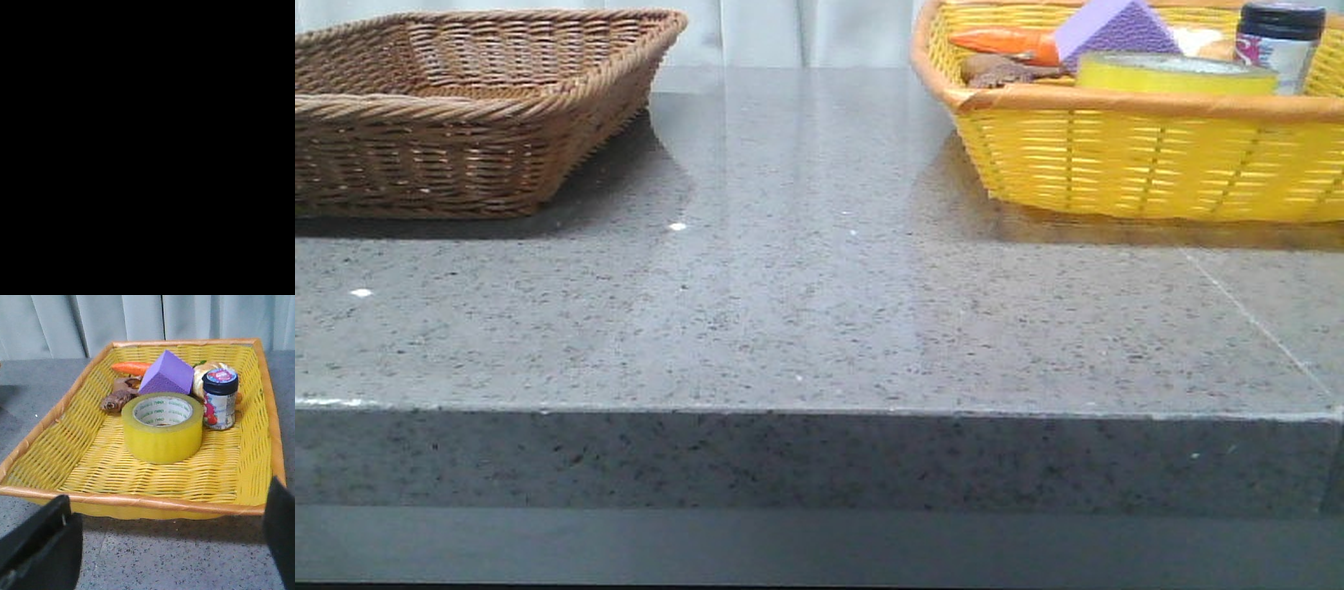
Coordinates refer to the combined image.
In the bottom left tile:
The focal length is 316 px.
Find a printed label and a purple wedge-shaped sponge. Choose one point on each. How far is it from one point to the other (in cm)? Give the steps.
Printed label: at (220, 399), depth ≈ 43.3 cm
Purple wedge-shaped sponge: at (167, 373), depth ≈ 47.3 cm
Gap across the image ≈ 8.4 cm
Depth gap = 47.3 − 43.3 = 4.0 cm
Total distance = √(gap across the image² + depth gap²) = √(8.4² + 4.0²) = 9.3 cm
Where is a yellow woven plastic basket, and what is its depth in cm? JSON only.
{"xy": [121, 503], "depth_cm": 28.9}
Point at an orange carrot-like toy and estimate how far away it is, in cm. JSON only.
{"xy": [131, 368], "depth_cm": 56.4}
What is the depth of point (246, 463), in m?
0.372
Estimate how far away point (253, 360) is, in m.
0.535
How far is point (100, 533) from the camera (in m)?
0.344
